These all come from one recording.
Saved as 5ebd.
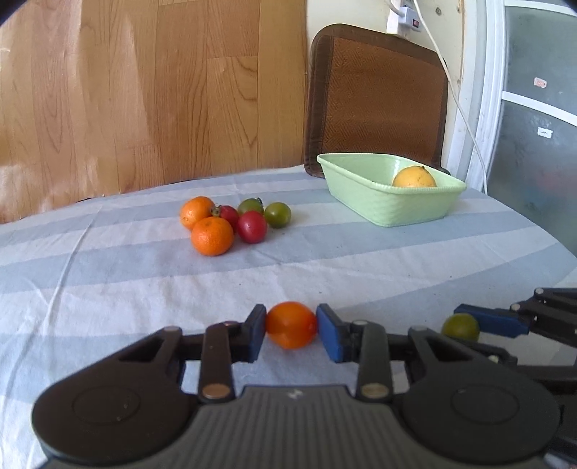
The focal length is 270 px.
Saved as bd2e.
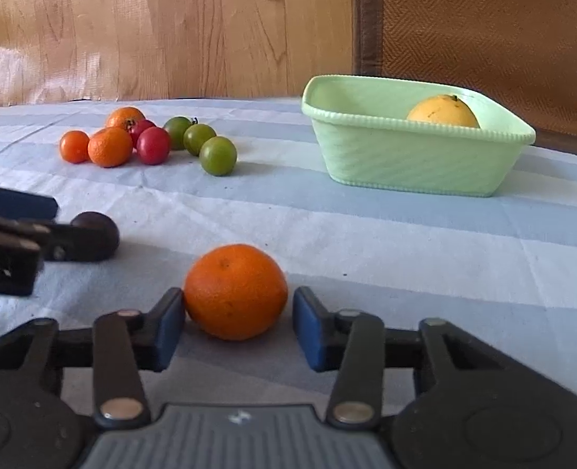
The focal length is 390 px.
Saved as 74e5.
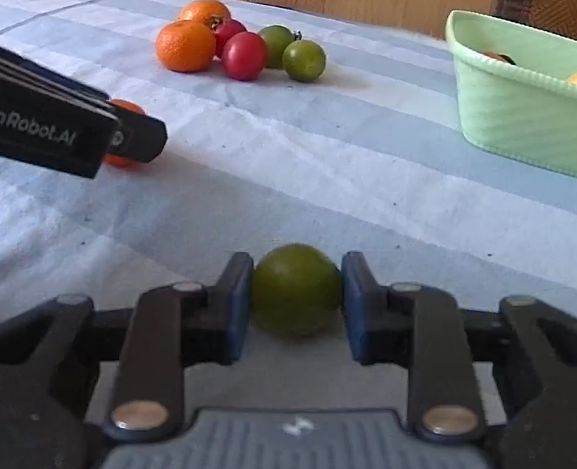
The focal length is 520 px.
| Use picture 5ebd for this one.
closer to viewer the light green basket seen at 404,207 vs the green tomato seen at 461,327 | the green tomato |
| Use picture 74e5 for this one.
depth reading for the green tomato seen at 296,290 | 5.2 inches |
